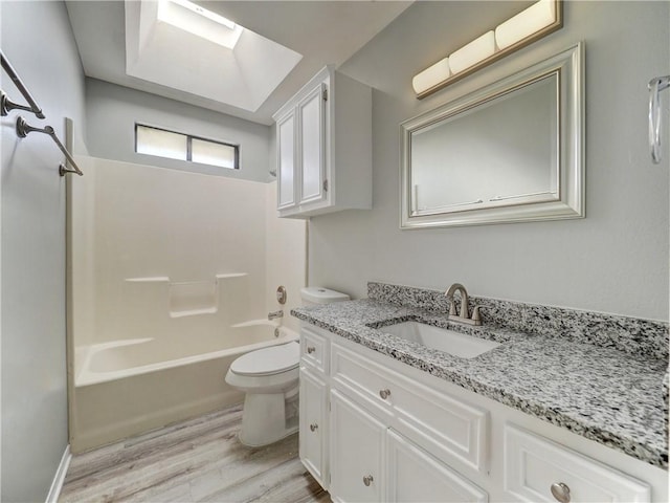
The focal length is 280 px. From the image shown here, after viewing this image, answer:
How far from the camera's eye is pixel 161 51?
2.52 metres

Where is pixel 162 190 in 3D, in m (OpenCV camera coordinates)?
(-1.66, -0.59, 2.73)

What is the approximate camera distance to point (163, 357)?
8.64ft

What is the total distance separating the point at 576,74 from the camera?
96cm

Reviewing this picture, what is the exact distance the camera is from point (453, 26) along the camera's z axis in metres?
1.34

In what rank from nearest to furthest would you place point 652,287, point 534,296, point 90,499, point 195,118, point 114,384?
point 652,287, point 534,296, point 90,499, point 114,384, point 195,118

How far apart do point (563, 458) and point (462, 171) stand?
3.57 feet

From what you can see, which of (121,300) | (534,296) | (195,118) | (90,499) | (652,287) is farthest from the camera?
(195,118)

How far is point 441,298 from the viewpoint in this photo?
1.38 m

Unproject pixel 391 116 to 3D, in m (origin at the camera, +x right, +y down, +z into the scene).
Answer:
(0.33, -0.79, 1.66)

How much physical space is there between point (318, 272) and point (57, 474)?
5.94 feet

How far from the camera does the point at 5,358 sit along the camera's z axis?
0.96 meters

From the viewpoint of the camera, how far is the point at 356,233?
189 cm

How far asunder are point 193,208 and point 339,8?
2170mm

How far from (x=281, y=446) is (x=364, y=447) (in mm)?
959

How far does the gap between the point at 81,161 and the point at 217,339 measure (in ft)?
6.26

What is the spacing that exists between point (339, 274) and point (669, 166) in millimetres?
1579

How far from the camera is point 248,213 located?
10.6ft

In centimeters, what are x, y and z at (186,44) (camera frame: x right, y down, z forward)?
(-133, -185, 255)

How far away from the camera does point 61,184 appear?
5.60 ft

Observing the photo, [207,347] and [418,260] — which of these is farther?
[207,347]

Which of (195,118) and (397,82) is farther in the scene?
(195,118)

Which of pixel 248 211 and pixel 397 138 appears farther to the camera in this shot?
pixel 248 211
